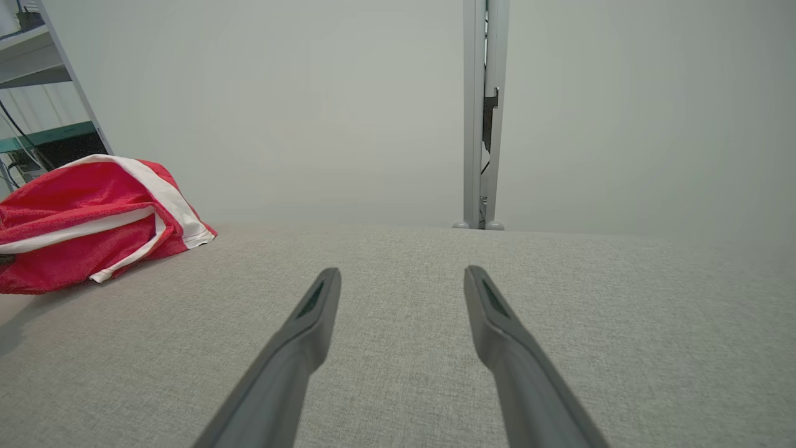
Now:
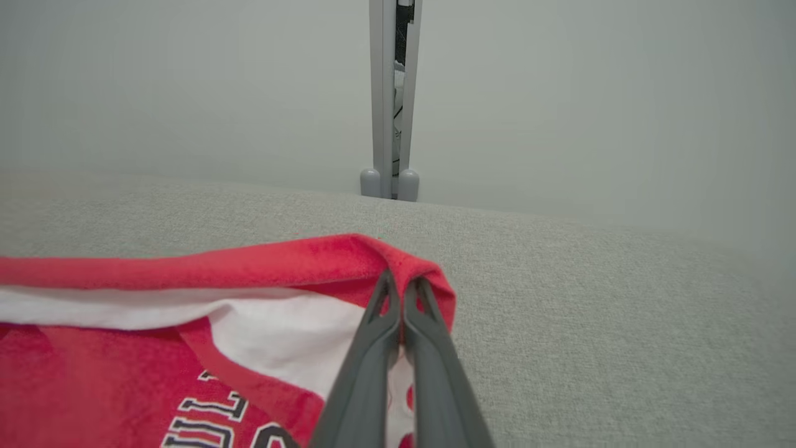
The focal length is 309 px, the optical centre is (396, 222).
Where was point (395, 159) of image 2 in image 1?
[482, 217]
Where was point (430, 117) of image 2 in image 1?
[513, 178]
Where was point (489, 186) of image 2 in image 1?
[574, 235]
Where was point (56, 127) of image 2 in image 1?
[218, 207]
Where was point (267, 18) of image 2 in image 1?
[386, 118]
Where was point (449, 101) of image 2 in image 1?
[529, 163]
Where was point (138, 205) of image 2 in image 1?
[312, 240]
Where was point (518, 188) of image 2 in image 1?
[603, 235]
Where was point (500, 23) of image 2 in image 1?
[567, 100]
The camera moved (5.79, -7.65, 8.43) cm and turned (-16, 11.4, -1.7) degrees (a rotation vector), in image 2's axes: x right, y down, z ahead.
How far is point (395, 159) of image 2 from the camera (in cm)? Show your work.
Match in image 1: (482, 217)
Lens distortion: small
Without the rotation = (482, 217) rotated by (16, -11.4, 1.7) degrees = (422, 131)
Shift in y = 131 - 159 = -28 px
Pixels from centre = 131 - 222 = -91 px
Depth = (focal length * move down - pixels from centre * move ahead) / shift = (309 * (-7.65) - (-91) * 8.43) / (-28) = (-2363.85 - (-767.13)) / (-28) = -1596.72 / (-28) = 57.0 cm
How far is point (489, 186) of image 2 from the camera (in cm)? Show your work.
Match in image 1: (574, 235)
Lens distortion: small
Without the rotation = (574, 235) rotated by (16, -11.4, 1.7) degrees = (503, 154)
Shift in y = 154 - 186 = -32 px
Pixels from centre = 154 - 222 = -68 px
Depth = (focal length * move down - pixels from centre * move ahead) / shift = (309 * (-7.65) - (-68) * 8.43) / (-32) = (-2363.85 - (-573.24)) / (-32) = -1790.61 / (-32) = 56.0 cm
